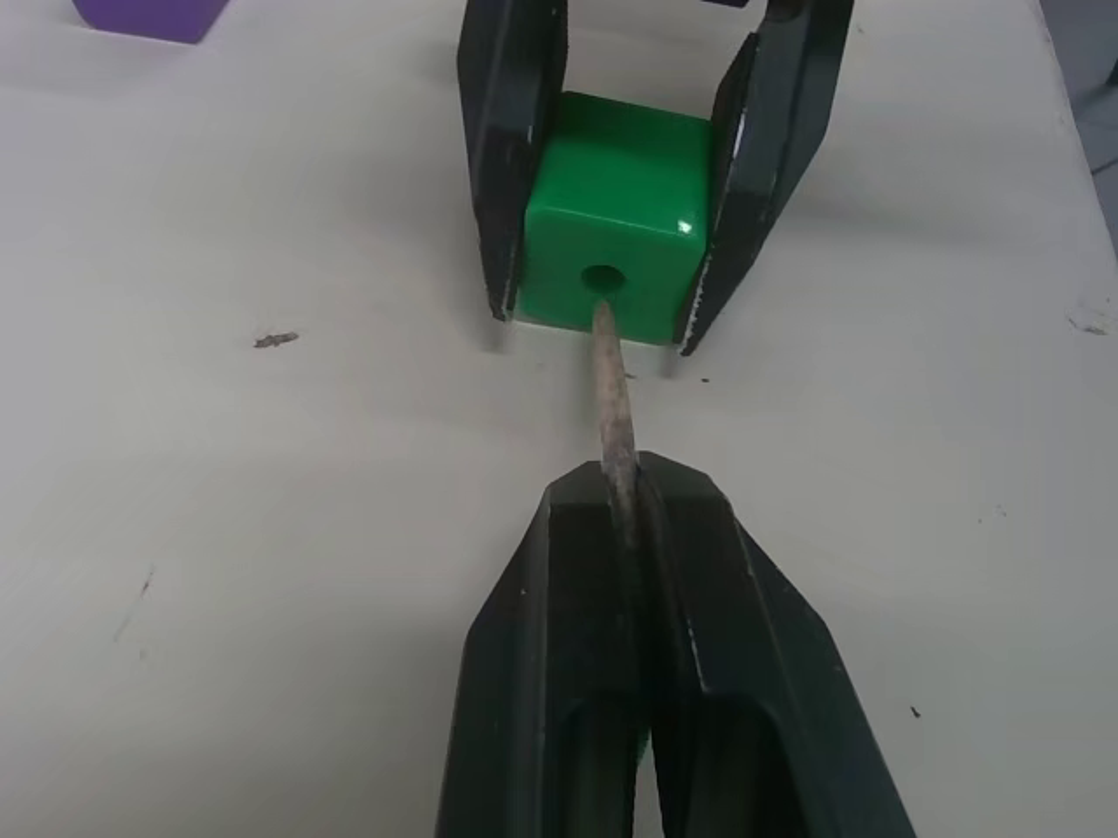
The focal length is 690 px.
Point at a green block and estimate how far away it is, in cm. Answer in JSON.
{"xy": [615, 219], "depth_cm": 10.6}
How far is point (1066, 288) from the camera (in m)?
0.143
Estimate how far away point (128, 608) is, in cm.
10.1
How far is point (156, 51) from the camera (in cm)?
16.2
